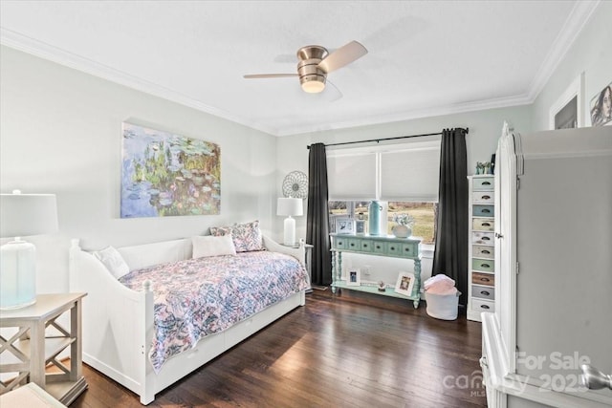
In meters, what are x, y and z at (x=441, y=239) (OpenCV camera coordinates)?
(1.74, 0.46, 3.68)

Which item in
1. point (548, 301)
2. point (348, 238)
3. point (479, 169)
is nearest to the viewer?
point (548, 301)

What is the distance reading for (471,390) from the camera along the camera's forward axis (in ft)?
6.83

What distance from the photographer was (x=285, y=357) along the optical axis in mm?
2479

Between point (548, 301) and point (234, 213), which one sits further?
point (234, 213)

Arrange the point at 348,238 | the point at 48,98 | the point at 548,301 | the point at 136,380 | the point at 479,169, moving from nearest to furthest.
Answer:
1. the point at 548,301
2. the point at 136,380
3. the point at 48,98
4. the point at 479,169
5. the point at 348,238

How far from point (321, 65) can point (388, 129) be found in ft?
7.76

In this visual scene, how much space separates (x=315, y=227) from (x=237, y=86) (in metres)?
2.40

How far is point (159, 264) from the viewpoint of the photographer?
10.1 ft

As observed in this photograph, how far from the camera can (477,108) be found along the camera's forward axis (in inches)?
141

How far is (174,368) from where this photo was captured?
2.10 meters

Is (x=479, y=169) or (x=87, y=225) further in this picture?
(x=479, y=169)

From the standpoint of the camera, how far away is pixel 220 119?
3.99 metres

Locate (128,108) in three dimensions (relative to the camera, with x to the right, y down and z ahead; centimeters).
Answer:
(-181, -97, 292)

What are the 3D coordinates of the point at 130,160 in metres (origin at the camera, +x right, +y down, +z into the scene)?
(-1.79, -0.45, 2.92)

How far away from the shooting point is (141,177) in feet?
9.87

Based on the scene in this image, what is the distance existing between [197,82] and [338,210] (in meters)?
2.72

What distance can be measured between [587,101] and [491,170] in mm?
1498

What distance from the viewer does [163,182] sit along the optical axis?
3215 millimetres

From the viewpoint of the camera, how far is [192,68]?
105 inches

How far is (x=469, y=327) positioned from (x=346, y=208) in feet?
7.38

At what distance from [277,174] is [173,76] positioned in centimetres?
253

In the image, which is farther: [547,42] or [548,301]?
[547,42]
